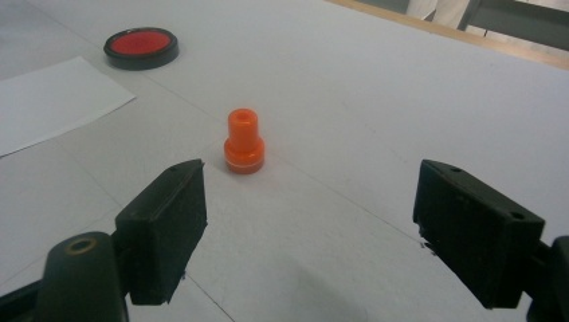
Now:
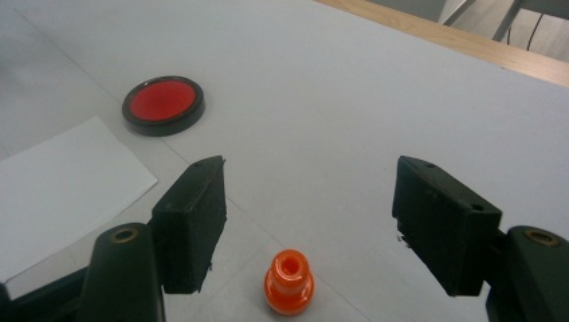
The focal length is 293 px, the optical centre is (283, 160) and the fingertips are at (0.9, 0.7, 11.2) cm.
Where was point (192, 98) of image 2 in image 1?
[167, 42]
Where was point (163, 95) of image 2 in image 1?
[141, 40]
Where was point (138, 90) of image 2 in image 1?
[121, 35]
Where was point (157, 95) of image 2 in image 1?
[137, 39]
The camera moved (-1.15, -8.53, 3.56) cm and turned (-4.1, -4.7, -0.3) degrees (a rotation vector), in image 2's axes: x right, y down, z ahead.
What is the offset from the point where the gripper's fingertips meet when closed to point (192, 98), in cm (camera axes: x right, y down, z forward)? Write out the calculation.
Match in image 1: (167, 42)
Lens distortion: small
With the camera's turn undone = (167, 42) rotated by (4.1, 4.7, 0.3) degrees = (191, 20)
Parallax in y = 20 - 98 = -78 px
Pixels from centre = 20 - 160 = -140 px
Depth = (focal length * move down - pixels from centre * move ahead) / parallax = (293 * (-8.53) - (-140) * 3.56) / (-78) = (-2499.29 - (-498.4)) / (-78) = -2000.89 / (-78) = 25.7 cm
Right of the camera = (x - centre x) * depth / focal length = (192 - 283) * 25.7 / 293 = -8.0 cm
Down from the camera = (y - centre y) * depth / focal length = (98 - 160) * 25.7 / 293 = -5.4 cm
Offset = (right, down, depth) - fingertips = (-8.0, -5.4, 25.7) - (0.9, 0.7, 11.2) = (-8.9, -6.1, 14.5) cm
Between the fingers? no
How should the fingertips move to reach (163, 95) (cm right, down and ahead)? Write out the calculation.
Match in image 1: (141, 40)
Lens distortion: small
With the camera's turn undone = (141, 40) rotated by (4.1, 4.7, 0.3) degrees = (166, 19)
Parallax in y = 19 - 95 = -76 px
Pixels from centre = 19 - 160 = -141 px
Depth = (focal length * move down - pixels from centre * move ahead) / parallax = (293 * (-8.53) - (-141) * 3.56) / (-76) = (-2499.29 - (-501.96)) / (-76) = -1997.33 / (-76) = 26.3 cm
Right of the camera = (x - centre x) * depth / focal length = (163 - 283) * 26.3 / 293 = -10.8 cm
Down from the camera = (y - centre y) * depth / focal length = (95 - 160) * 26.3 / 293 = -5.8 cm
Offset = (right, down, depth) - fingertips = (-10.8, -5.8, 26.3) - (0.9, 0.7, 11.2) = (-11.7, -6.5, 15.1) cm
Between the fingers? no
